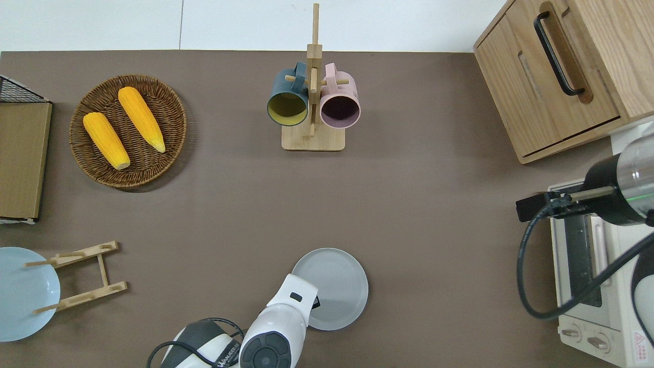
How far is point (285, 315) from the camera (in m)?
0.550
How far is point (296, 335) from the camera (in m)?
0.516
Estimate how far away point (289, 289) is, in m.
0.628
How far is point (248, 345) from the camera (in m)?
0.478
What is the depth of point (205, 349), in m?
0.516
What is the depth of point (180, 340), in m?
0.518
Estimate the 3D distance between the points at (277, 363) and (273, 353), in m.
0.013
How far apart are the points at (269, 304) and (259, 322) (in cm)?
10.0
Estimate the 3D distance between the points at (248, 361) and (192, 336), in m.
0.105
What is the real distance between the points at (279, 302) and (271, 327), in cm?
12.0
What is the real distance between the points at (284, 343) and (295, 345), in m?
0.021
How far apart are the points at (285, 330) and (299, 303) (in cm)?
12.1
